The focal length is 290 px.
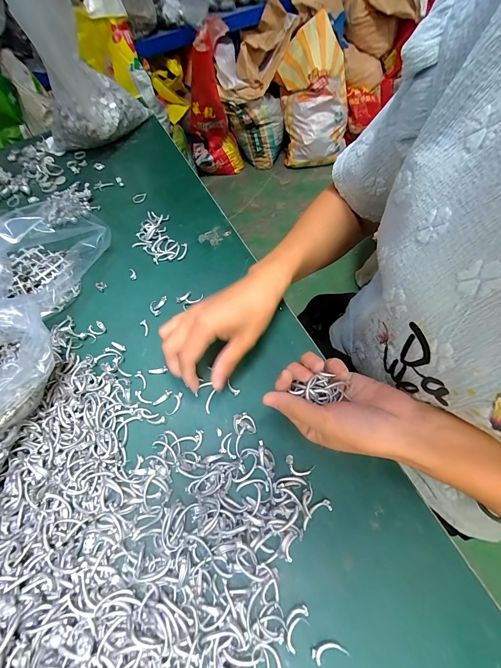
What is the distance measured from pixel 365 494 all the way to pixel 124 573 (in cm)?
21.2

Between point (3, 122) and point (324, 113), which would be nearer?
point (3, 122)

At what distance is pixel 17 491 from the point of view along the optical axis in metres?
0.27

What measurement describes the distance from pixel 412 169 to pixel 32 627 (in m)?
0.44

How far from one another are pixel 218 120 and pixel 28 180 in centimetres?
120.8

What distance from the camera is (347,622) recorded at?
22.8 cm

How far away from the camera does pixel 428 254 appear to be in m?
0.20

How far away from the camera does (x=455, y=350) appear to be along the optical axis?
202 mm

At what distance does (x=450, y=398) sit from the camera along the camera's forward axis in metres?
0.22

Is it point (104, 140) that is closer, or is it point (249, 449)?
point (249, 449)

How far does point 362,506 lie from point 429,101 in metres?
0.32

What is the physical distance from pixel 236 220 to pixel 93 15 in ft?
2.79

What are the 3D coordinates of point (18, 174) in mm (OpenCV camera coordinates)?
(-422, -291, 500)

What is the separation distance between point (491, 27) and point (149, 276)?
360 millimetres

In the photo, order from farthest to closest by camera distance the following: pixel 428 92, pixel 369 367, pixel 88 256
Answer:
pixel 88 256
pixel 369 367
pixel 428 92

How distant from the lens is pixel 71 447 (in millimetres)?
282

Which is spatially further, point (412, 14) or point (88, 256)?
point (412, 14)

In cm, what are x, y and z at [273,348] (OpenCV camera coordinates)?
(2.4, 1.5, 32.1)

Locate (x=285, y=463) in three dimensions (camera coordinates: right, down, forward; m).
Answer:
(0.032, 0.119, 0.277)

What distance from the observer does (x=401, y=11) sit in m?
1.24

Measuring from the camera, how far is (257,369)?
0.31 m

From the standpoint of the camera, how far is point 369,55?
1.38 metres

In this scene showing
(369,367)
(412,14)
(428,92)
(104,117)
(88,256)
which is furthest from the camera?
(412,14)
